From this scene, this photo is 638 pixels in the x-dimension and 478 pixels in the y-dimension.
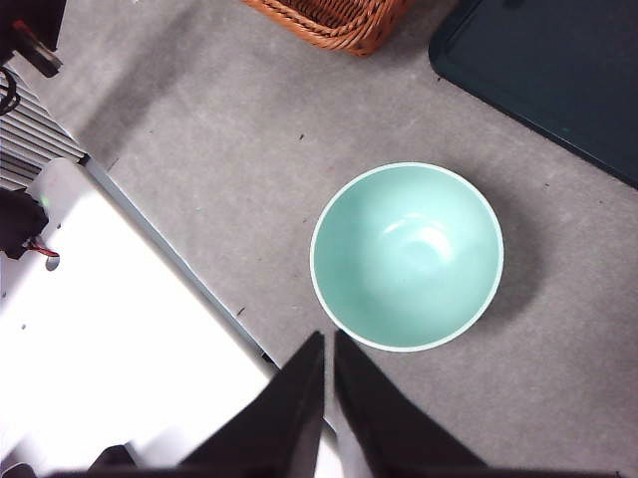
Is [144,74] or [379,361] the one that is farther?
[144,74]

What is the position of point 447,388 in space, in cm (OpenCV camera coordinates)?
(8.1, 10.2, 30.3)

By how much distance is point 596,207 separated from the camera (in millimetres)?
295

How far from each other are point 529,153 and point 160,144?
0.335m

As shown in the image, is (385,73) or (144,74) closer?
(385,73)

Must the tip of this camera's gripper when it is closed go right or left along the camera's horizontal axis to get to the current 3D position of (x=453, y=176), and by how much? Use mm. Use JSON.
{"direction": "right", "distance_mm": 78}

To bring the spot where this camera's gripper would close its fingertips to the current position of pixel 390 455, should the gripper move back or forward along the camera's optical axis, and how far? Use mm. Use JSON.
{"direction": "back", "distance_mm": 55}

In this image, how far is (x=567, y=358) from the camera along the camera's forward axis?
0.922ft

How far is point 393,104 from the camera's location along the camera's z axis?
367 millimetres

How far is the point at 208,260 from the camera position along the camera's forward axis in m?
0.394

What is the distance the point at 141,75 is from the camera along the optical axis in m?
0.481

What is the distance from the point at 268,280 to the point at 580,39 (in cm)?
29.4

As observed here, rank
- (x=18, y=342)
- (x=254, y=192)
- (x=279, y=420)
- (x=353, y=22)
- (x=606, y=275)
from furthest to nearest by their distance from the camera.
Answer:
(x=18, y=342)
(x=254, y=192)
(x=353, y=22)
(x=606, y=275)
(x=279, y=420)

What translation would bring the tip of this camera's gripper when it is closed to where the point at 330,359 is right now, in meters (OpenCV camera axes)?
(0.002, 0.062, 0.213)

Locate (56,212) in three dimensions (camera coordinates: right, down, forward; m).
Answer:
(-0.285, -0.026, 0.475)

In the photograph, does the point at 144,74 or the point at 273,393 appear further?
the point at 144,74

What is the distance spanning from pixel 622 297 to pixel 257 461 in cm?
28.6

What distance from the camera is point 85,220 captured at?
457mm

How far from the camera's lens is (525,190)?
315mm

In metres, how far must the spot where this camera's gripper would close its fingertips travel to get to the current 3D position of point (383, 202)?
0.208

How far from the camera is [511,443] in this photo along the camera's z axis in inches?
11.05

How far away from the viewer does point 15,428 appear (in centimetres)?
42.3

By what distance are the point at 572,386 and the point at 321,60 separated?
321 mm

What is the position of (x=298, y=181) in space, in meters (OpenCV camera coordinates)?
(-0.024, -0.048, 0.382)

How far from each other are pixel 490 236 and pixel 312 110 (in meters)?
0.197

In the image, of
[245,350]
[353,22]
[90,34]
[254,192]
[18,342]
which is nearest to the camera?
[353,22]

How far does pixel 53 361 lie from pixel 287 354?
0.243 meters
